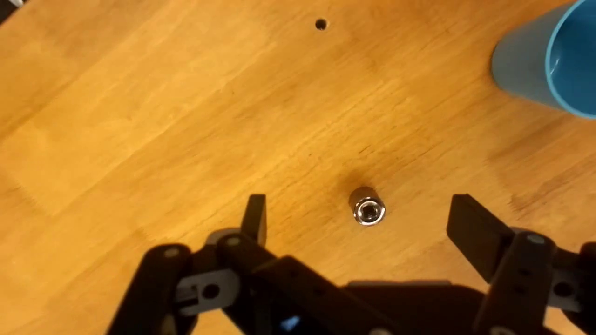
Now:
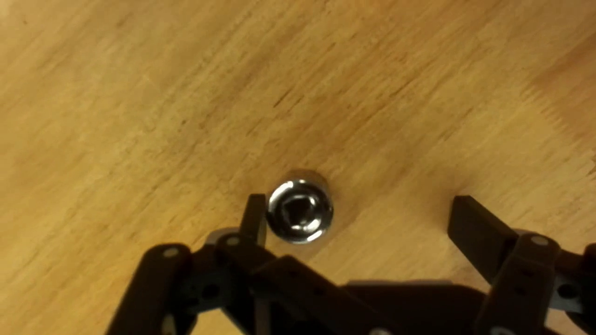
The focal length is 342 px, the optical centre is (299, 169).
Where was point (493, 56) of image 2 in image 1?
[472, 143]
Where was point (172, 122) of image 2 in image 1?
[304, 154]
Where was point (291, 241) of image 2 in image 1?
[359, 221]
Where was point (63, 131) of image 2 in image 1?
[243, 151]
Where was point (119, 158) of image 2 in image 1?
[272, 169]
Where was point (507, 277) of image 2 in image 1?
on the gripper
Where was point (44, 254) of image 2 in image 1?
[221, 213]
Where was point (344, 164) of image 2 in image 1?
[389, 186]
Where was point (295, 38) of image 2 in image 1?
[376, 121]
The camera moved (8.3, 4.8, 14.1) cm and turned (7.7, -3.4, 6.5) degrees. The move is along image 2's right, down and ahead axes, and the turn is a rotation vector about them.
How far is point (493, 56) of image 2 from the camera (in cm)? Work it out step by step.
In image 1: (472, 143)
Lens distortion: small
Without the rotation = (472, 143) rotated by (-7.7, 3.4, -6.5) degrees = (496, 168)
Disparity in y = 168 − 56 = 112 px
Pixels from centre = 168 − 169 = -1 px
Depth = (focal length × move down − pixels from centre × move ahead) ÷ disparity = (342 × 4.8 − (-1) × 14.1) ÷ 112 = (1641.6 − (-14.1)) ÷ 112 = 1655.7 ÷ 112 = 14.8 cm
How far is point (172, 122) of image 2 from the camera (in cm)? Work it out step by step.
In image 1: (304, 154)
Lens distortion: small
Without the rotation = (304, 154) rotated by (-7.7, 3.4, -6.5) degrees = (325, 198)
Disparity in x = 325 − 172 = 153 px
Pixels from centre = 325 − 299 = 26 px
Depth = (focal length × move right − pixels from centre × move ahead) ÷ disparity = (342 × 8.3 − 26 × 14.1) ÷ 153 = (2838.6 − 366.6) ÷ 153 = 2472 ÷ 153 = 16.2 cm
